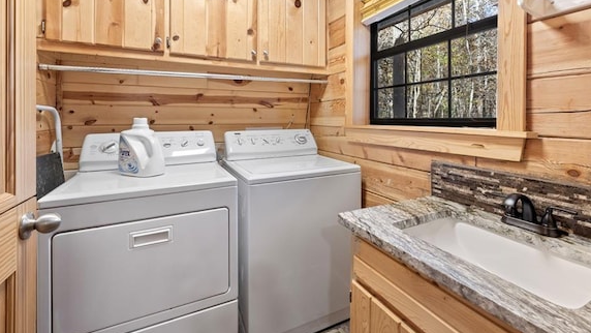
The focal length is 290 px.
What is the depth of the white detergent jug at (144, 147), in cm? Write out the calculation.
Edge pixels: (141, 117), (141, 177)
Real size ≈ 30.8 cm
Size in pixels = 177 − 117 = 60 px
Depth = focal length × real size ÷ size in pixels = 290 × 30.8 ÷ 60 = 148.9 cm
